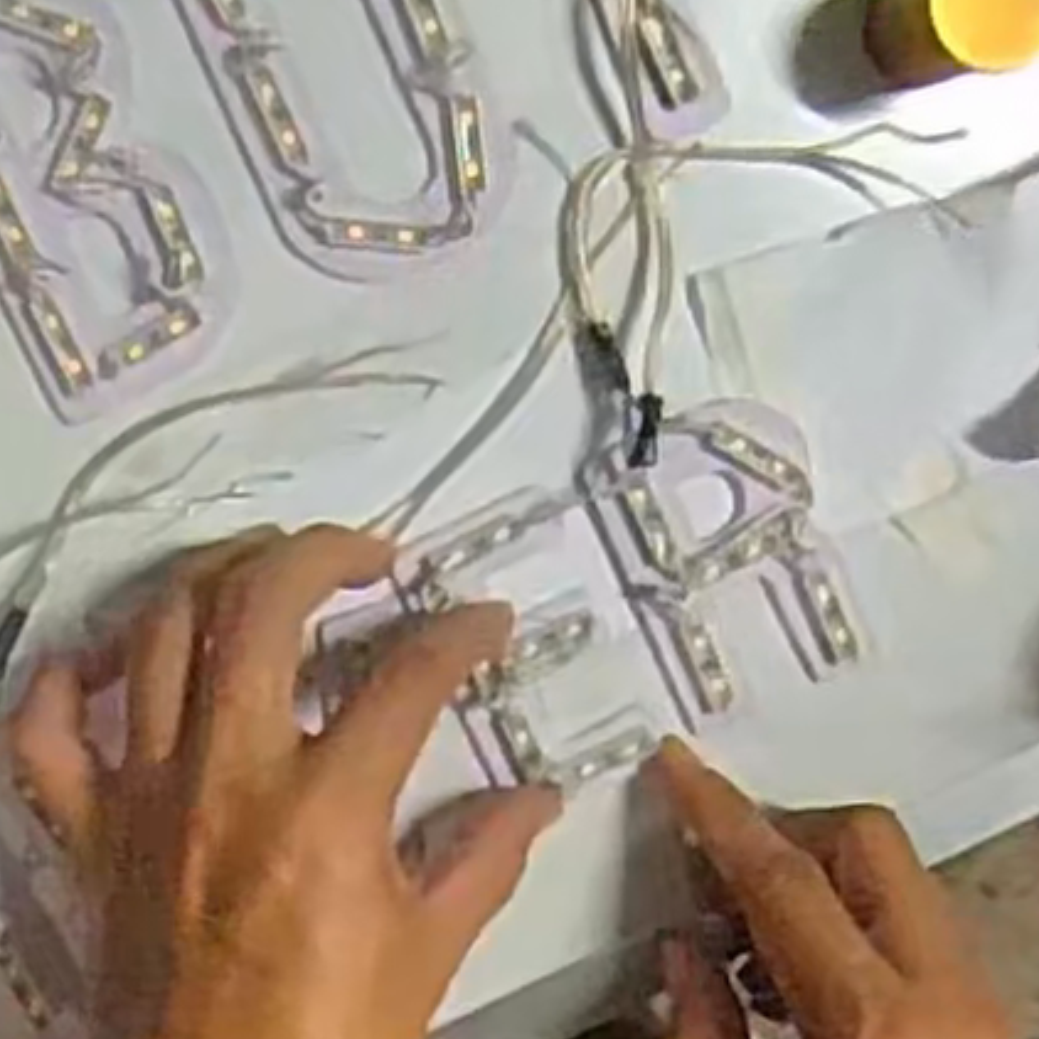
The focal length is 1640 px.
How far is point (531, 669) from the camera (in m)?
0.425
